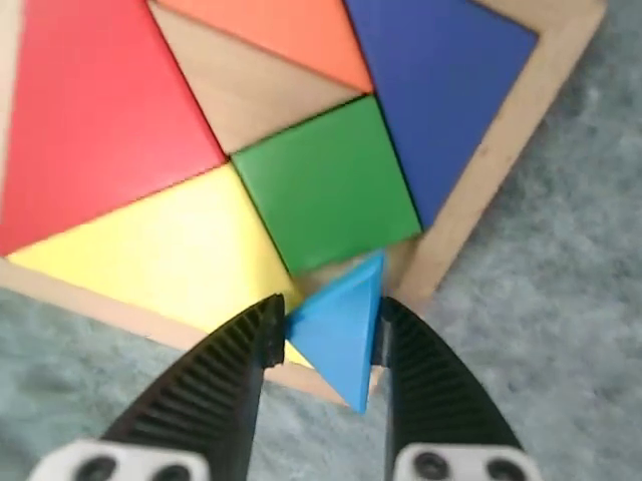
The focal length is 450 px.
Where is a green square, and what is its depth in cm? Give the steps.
Location: (326, 185)
Edges: (262, 221), (397, 162)
Span in the image = sqrt((397 - 262)^2 + (221 - 162)^2) = 147 px
Real span ≈ 3.8 cm
Distance = focal length * real span / span in the image = 450 * 3.8 / 147 = 11.6 cm
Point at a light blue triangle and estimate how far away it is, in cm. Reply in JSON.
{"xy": [340, 336], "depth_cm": 11.6}
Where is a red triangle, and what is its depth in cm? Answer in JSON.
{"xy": [94, 119], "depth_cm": 11.3}
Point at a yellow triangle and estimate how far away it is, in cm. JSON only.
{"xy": [180, 251], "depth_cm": 12.8}
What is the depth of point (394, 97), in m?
0.10
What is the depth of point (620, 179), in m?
0.12
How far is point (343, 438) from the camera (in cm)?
16.4
